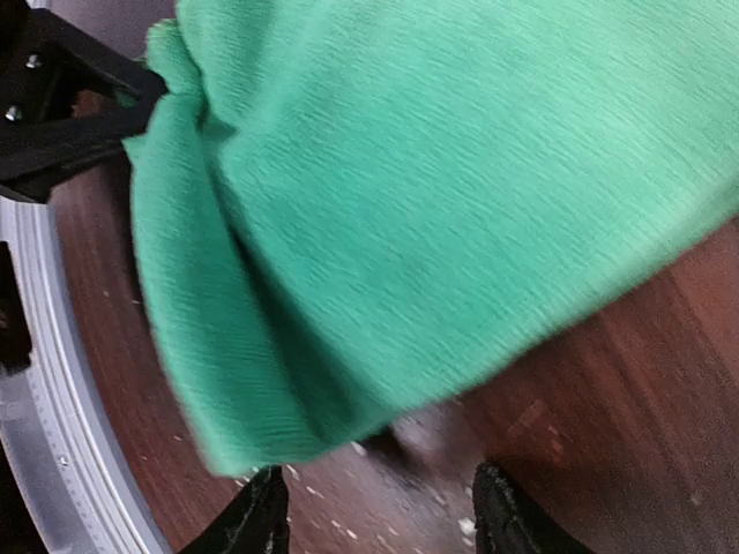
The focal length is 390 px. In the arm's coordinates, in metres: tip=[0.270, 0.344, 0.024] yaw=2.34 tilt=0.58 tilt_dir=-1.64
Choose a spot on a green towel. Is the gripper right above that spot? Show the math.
Green towel: pixel (388, 191)
Spot straight below the gripper: (401, 462)
Error right in the image ~ 0.005 m, after correcting for the viewing angle (in raw pixels, the point is left of the landing spot)
Error up in the image ~ 0.073 m
Image right, in the arm's axes = (cos(yaw), sin(yaw)) = (cos(2.34), sin(2.34)) = (-0.696, 0.718)
Image up, in the arm's axes = (-sin(yaw), cos(yaw)) = (-0.718, -0.696)
Move = error right * image right + error up * image up = 0.005 * (-0.696, 0.718) + 0.073 * (-0.718, -0.696) = (-0.056, -0.047) m
Goal = tip + move = (0.270, 0.344) + (-0.056, -0.047) = (0.214, 0.297) m
Distance to move = sqrt((-0.056)**2 + (-0.047)**2) = 0.073 m
Lined up (within 0.02 m)? 0.073 >= 0.02, so no
